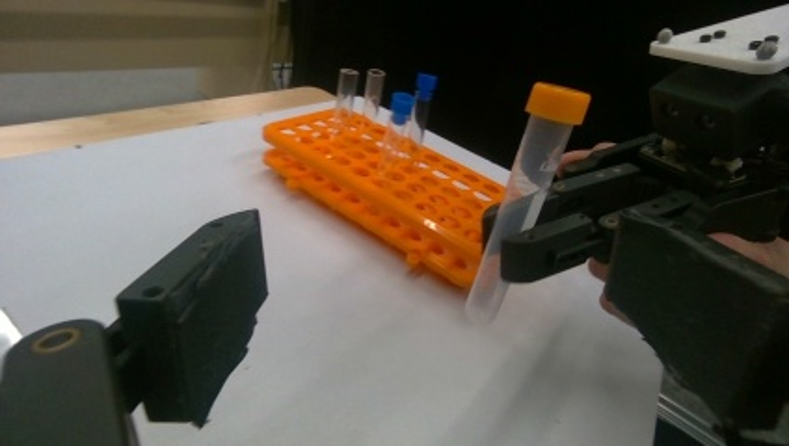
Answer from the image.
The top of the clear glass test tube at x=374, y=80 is 5 inches above the table.
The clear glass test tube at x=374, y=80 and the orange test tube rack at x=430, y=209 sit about 5 inches from each other.
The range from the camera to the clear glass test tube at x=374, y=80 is 15 inches.
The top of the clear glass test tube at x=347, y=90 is 5 inches above the table.
